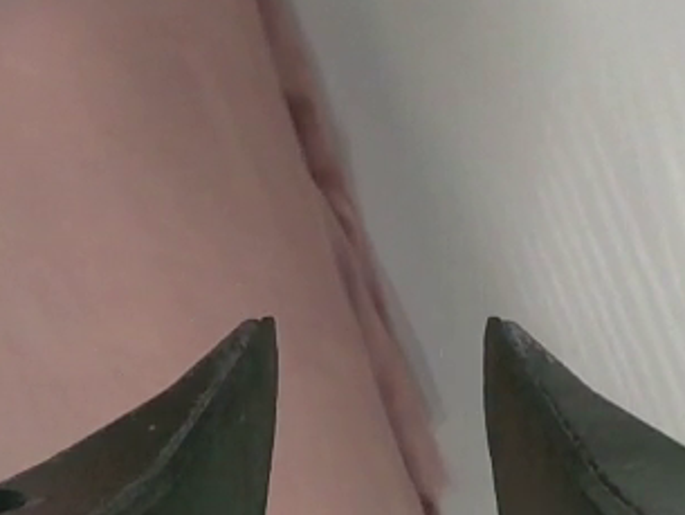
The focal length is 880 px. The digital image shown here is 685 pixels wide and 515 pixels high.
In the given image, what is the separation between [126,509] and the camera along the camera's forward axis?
0.074m

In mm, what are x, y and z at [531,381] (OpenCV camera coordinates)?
(24, 15, 111)

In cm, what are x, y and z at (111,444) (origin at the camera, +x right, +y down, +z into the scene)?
(-2.4, 1.9, 9.4)

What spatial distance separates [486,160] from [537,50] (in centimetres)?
3.6

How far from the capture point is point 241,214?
289mm

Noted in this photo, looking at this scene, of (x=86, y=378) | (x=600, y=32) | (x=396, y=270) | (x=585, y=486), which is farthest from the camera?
(x=86, y=378)

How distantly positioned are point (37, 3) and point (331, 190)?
0.114 meters

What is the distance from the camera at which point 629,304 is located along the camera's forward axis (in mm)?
266

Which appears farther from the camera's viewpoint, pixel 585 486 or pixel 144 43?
pixel 144 43

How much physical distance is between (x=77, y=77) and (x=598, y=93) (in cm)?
16.7

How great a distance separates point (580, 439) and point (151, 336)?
0.244m

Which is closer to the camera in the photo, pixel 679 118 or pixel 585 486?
pixel 585 486

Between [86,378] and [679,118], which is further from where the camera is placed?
[86,378]

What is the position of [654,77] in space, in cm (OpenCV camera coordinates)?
(8.8, -5.1, 24.3)

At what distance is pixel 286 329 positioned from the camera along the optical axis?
0.299 meters

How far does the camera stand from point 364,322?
0.289 metres

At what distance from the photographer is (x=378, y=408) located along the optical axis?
0.299 m

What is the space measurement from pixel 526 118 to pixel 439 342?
0.079 m

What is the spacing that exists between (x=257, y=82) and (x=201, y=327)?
90 millimetres

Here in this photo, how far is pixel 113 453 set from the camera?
91mm

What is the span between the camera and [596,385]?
27.8 centimetres

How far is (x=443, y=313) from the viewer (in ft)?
0.936

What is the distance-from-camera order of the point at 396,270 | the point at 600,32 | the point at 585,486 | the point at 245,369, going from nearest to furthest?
the point at 585,486 < the point at 245,369 < the point at 600,32 < the point at 396,270
